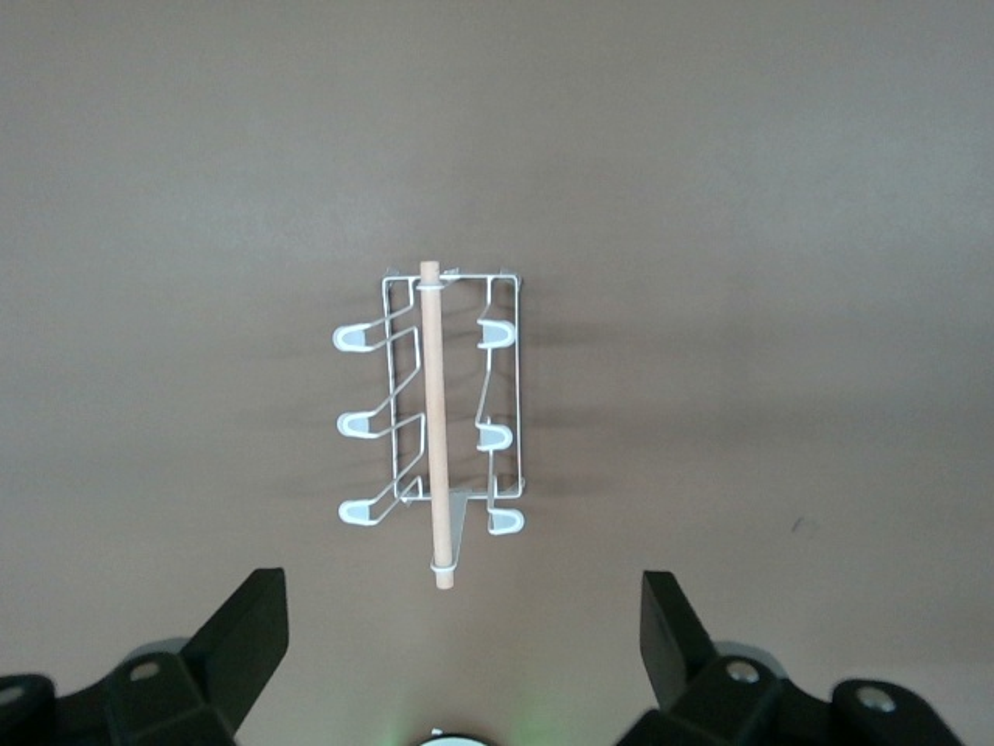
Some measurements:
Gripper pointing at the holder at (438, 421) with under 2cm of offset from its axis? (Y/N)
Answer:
N
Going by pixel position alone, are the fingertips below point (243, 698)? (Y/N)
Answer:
N
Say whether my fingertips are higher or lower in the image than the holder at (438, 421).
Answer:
lower
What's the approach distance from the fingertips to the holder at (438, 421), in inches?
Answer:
10.9in
